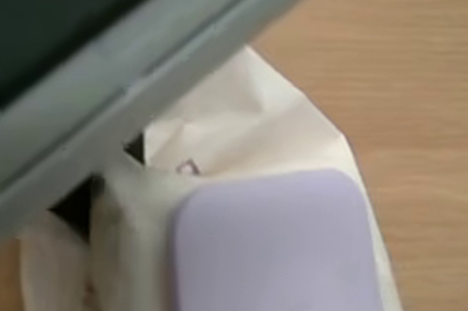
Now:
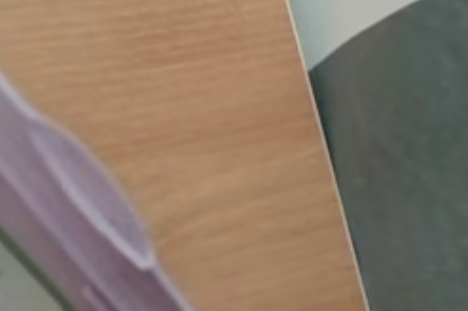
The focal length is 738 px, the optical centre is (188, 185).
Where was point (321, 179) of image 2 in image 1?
out of view
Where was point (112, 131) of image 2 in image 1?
[457, 125]
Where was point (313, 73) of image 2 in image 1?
out of view
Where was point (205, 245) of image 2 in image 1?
out of view
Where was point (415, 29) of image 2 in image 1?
out of view
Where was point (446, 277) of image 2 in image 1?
out of view
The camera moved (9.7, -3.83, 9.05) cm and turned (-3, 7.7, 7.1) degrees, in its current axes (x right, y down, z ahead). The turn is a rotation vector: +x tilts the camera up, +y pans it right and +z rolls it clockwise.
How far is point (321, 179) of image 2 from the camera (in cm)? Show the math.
Same point in image 1: out of view, so can't triangulate
Depth ≈ 28.8 cm
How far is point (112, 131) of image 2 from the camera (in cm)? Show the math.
Same point in image 1: (457, 125)
Lens distortion: small
With the camera's turn undone = (457, 125) rotated by (3, -7.7, -7.1) degrees = (339, 63)
Parallax in x = 339 - 112 = 227 px
Pixels from centre = 339 - 188 = 151 px
Depth = (focal length × move right - pixels from centre × move ahead) / parallax = (738 × 9.7 - 151 × 9.05) / 227 = (7158.6 - 1366.55) / 227 = 5792.05 / 227 = 25.5 cm
